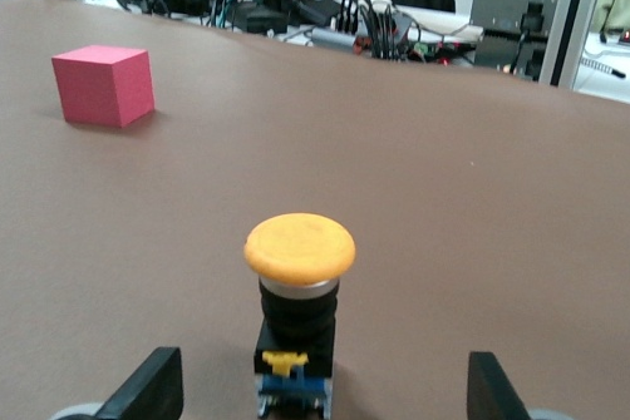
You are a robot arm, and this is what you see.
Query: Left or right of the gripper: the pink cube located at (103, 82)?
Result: left
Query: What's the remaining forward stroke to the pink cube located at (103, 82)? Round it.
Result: 0.27 meters
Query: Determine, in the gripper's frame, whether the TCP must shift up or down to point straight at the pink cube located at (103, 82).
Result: up
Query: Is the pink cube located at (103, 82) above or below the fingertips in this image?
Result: above
